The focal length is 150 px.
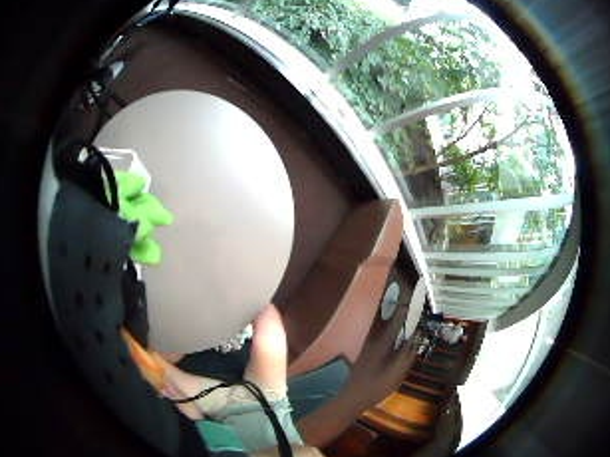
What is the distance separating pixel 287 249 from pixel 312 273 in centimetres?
64.3

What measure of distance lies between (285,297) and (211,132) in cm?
109.7

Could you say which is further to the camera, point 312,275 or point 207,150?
point 312,275

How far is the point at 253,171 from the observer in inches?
17.93

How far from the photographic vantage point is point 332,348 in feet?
2.469

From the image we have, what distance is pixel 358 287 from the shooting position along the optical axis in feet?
2.744

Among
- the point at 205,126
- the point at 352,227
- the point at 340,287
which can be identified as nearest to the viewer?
the point at 205,126

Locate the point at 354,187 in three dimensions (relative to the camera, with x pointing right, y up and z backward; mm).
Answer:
(491, 400, -1401)

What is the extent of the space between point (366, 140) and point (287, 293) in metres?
1.396

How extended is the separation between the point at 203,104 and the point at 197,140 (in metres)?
0.142

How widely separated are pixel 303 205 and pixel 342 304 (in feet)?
2.407

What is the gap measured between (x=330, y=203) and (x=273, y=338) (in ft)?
3.466

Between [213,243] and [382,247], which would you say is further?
[382,247]

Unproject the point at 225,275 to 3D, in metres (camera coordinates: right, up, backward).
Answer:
(-0.248, -0.149, -0.430)

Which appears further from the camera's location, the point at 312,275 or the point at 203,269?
the point at 312,275

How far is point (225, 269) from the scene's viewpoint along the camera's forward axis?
430 mm

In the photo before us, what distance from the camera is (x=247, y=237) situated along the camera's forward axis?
0.462 m

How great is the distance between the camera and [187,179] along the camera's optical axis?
355 millimetres

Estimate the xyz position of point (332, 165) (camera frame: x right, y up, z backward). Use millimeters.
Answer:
(248, 559, -1257)

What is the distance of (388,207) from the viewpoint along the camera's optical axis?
39.88 inches

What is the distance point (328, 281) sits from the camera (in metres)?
0.939

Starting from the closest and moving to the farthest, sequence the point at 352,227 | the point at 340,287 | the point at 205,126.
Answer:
the point at 205,126, the point at 340,287, the point at 352,227

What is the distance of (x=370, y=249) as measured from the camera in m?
0.888
